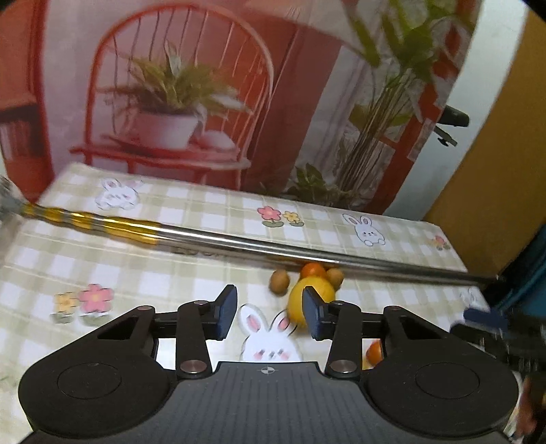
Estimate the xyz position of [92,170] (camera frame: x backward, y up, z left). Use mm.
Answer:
(-393, 113, 337)

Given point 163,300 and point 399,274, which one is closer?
point 163,300

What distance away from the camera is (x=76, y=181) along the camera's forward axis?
35.5cm

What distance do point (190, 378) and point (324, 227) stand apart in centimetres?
42.2

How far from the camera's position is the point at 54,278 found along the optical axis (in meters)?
0.227

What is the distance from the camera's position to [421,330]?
0.075m

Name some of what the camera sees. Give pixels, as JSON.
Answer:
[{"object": "lemon", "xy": [313, 288]}]

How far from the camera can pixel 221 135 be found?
0.559m

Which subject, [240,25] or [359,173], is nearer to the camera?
[240,25]

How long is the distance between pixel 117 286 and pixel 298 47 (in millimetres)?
540

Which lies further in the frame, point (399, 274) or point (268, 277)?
point (399, 274)

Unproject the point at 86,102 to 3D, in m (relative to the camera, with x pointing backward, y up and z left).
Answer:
(-0.409, 0.287, 0.412)

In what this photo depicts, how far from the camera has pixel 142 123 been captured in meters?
0.490

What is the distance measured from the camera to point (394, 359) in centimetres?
5.8

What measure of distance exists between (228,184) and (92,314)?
1.613 feet

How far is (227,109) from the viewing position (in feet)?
1.690

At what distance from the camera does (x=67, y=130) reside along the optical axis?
43.6 centimetres

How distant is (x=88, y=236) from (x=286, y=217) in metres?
0.325
